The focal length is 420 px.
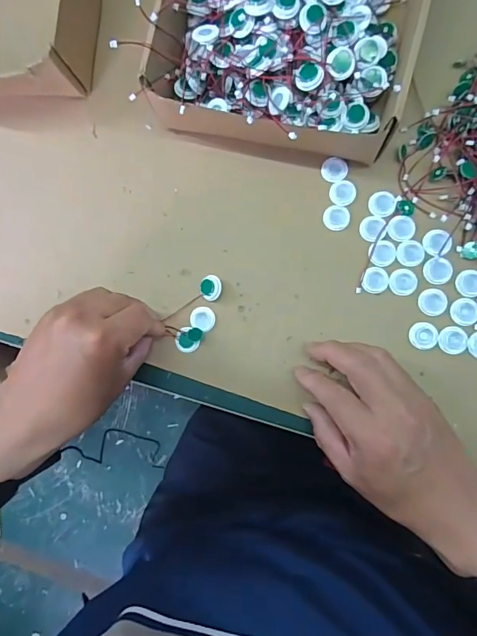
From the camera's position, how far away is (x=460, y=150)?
35.7 centimetres

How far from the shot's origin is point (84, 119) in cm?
41.3

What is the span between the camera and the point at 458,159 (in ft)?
1.164

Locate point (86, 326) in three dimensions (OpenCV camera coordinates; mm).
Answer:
(-109, 6, 292)

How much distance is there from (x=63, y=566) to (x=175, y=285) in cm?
108.8

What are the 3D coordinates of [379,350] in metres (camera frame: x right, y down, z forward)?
(0.109, 0.025, 0.331)

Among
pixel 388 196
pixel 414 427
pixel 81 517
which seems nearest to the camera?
pixel 414 427

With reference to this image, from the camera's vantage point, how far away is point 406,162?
1.231 feet

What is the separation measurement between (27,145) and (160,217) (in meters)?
0.168

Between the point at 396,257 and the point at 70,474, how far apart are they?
107.4cm

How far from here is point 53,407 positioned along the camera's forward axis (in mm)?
296

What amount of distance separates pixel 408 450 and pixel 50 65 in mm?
425

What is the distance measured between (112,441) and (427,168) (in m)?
1.005

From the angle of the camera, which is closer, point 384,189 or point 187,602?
point 187,602

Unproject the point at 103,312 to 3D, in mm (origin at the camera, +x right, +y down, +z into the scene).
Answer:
(-102, -4, 310)

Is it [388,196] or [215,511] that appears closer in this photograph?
[388,196]

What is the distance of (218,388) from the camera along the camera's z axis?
38.3cm

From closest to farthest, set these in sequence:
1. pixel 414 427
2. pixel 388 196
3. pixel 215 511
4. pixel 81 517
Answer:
pixel 414 427
pixel 388 196
pixel 215 511
pixel 81 517

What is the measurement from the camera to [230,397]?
0.382 metres

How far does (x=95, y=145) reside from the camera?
0.410 metres

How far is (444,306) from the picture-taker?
363 millimetres

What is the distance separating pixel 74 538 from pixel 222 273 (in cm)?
105.1

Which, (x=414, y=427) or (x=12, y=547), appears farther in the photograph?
(x=12, y=547)
